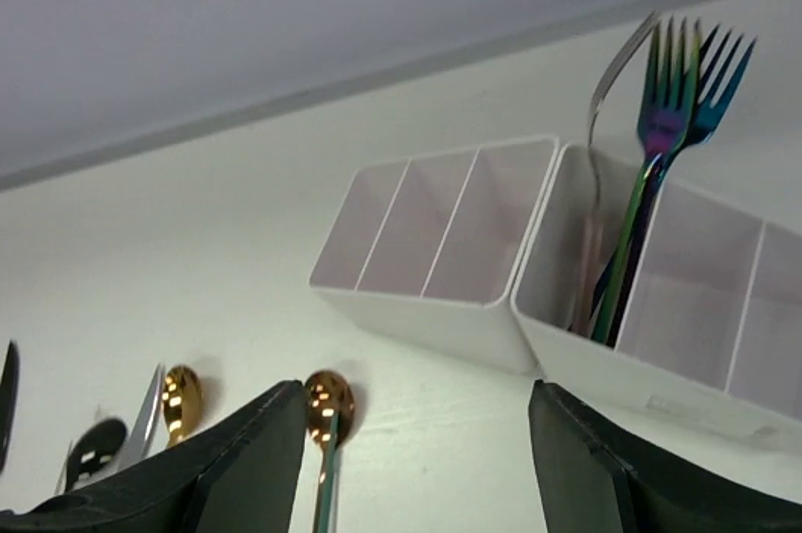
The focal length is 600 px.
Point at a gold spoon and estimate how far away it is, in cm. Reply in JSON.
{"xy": [182, 397], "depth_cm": 43.4}
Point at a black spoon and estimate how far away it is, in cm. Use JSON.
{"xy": [102, 442], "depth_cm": 45.7}
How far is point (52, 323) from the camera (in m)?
0.528
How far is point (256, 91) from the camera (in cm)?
55.7
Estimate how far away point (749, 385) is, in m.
0.343
